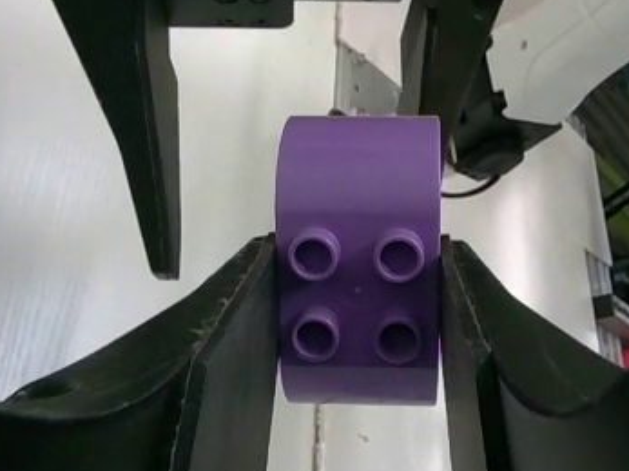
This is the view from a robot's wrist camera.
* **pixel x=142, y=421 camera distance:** 7.0 cm
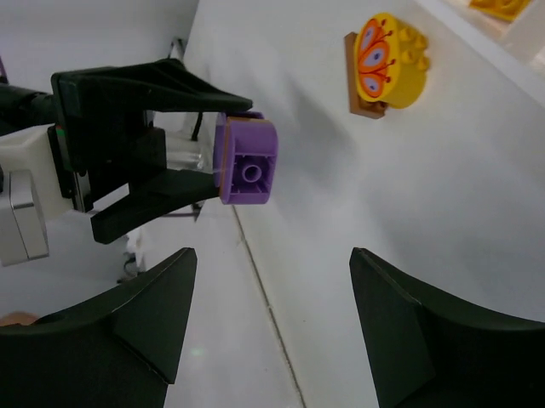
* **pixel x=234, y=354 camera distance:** 46.9 cm
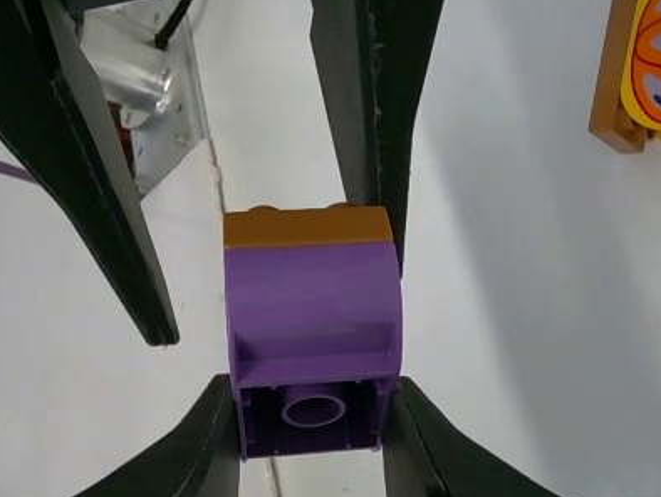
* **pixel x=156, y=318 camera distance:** 13.7 cm
